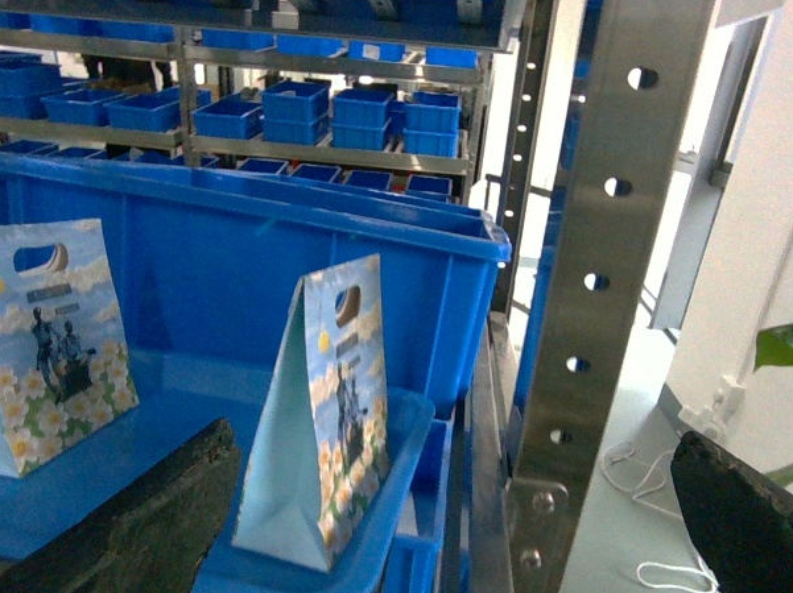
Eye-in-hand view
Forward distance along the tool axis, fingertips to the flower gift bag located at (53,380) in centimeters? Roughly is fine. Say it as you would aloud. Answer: twenty-one centimetres
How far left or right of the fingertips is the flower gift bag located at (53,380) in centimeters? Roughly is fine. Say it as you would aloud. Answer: twenty-six centimetres to the left
